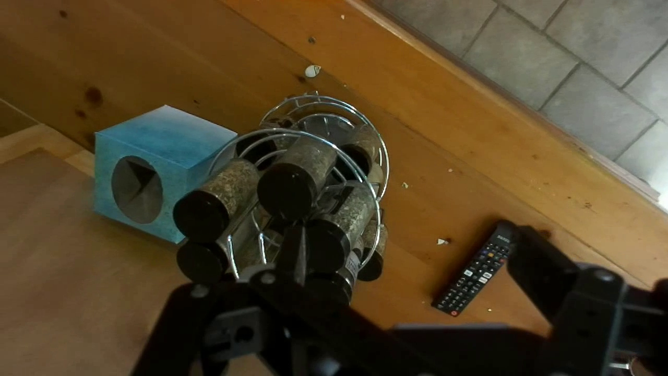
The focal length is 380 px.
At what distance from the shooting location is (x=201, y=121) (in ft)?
1.691

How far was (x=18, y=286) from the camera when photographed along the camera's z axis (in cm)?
41.3

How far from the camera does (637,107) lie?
115.7 centimetres

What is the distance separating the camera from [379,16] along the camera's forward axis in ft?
1.425

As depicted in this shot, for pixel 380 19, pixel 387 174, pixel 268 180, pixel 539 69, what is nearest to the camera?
pixel 268 180

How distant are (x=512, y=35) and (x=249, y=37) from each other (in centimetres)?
96.6

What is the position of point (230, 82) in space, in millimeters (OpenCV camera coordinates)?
(-137, -140, 494)

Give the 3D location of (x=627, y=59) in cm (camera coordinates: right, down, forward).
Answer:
(84.2, -37.9, 111.0)

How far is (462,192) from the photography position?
0.496 m

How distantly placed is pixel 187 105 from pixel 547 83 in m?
1.098

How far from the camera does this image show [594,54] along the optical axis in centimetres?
112.2

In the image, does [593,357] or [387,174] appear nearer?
[593,357]

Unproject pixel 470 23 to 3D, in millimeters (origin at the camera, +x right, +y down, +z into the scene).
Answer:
(402, -504, 1153)

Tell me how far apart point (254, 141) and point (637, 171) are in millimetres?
1359

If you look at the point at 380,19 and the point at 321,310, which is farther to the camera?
the point at 380,19

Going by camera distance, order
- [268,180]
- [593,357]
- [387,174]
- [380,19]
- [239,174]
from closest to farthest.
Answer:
[593,357], [268,180], [239,174], [380,19], [387,174]

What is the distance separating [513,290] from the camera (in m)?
0.544

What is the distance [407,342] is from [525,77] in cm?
129.2

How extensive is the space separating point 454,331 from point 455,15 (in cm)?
124.1

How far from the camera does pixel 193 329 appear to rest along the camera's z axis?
0.302 ft

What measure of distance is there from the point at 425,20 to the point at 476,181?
860 millimetres

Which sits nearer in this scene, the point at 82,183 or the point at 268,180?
the point at 268,180

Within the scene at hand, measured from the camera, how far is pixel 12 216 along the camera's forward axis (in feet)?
1.509
